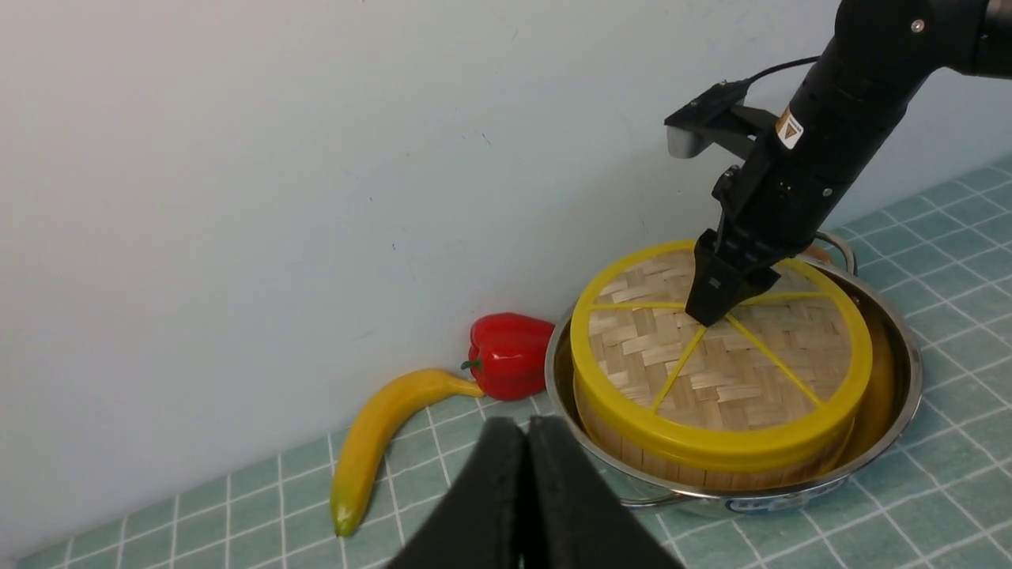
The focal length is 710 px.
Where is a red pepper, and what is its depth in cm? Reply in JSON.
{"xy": [511, 334], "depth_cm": 62.3}
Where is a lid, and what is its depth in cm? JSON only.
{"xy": [732, 393], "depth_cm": 49.1}
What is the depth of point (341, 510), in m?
0.561
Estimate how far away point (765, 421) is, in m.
0.474
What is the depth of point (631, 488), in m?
0.532
